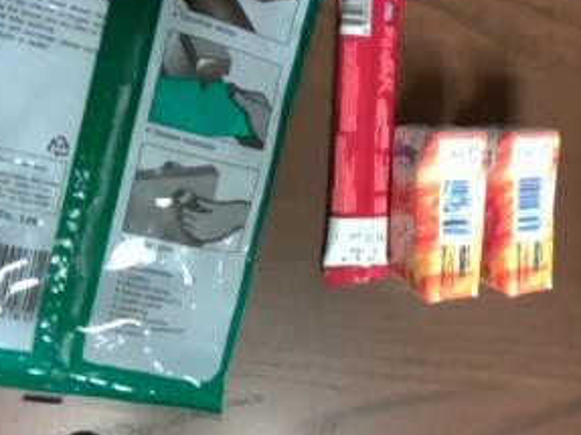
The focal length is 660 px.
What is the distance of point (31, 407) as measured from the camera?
1.025 feet

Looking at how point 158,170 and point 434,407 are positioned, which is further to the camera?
point 434,407

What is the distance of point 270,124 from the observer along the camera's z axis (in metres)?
0.296

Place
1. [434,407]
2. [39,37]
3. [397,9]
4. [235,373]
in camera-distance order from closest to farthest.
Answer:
[39,37], [397,9], [235,373], [434,407]

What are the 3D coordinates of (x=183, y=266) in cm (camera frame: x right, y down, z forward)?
(-4.5, 2.1, 29.6)

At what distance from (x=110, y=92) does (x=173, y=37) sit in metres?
0.034

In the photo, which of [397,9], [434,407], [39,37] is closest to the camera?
[39,37]

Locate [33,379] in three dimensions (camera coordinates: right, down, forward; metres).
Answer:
(-0.108, 0.069, 0.295)

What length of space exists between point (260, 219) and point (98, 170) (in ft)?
0.234

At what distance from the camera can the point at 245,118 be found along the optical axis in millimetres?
291

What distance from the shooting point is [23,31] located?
272 mm

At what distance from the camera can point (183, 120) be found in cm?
28.4

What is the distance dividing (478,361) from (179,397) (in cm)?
15.8

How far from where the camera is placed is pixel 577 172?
1.111ft

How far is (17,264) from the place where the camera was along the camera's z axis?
285 millimetres

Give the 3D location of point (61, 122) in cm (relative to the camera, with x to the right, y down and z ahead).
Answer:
(-9.0, -3.8, 27.8)

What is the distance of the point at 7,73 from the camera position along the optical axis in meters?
0.273

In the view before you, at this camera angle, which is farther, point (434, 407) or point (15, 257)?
point (434, 407)

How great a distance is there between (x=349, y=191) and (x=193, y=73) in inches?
3.38

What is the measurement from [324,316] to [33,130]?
154 millimetres

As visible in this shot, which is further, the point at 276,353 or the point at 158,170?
the point at 276,353

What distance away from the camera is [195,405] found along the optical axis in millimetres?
314

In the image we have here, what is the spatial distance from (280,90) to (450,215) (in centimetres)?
9.3
